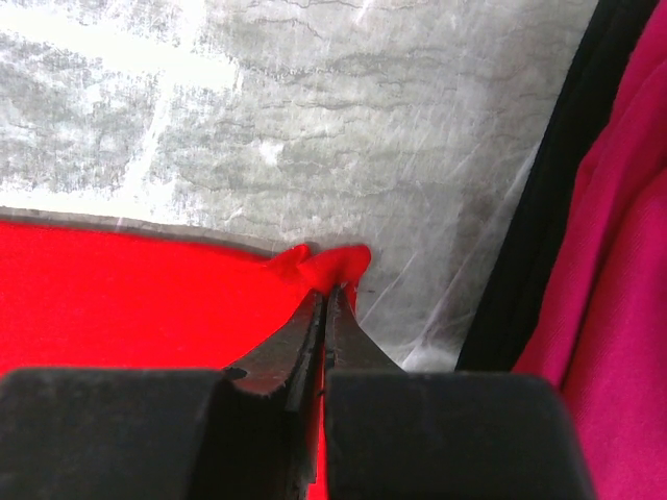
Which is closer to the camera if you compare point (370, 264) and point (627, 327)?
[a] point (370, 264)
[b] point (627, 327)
[b]
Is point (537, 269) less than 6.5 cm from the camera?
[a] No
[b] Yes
[a]
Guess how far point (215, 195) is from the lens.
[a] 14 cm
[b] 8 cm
[a]
